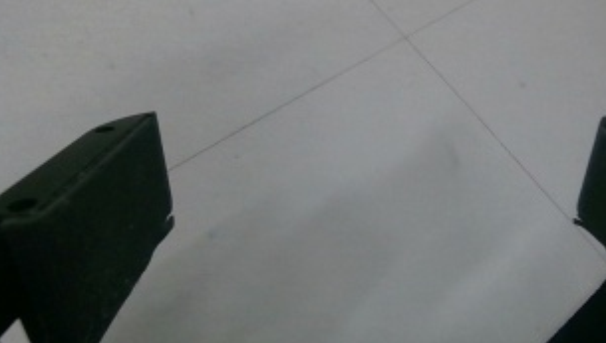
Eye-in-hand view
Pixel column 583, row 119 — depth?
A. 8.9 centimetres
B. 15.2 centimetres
B
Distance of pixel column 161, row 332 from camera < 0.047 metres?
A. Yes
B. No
B
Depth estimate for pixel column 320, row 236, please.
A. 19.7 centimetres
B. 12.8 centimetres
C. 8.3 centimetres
B
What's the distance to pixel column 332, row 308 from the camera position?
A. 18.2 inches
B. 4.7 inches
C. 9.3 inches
B
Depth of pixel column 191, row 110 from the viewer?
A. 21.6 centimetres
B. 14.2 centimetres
B
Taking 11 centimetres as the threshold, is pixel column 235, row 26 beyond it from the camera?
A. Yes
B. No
A
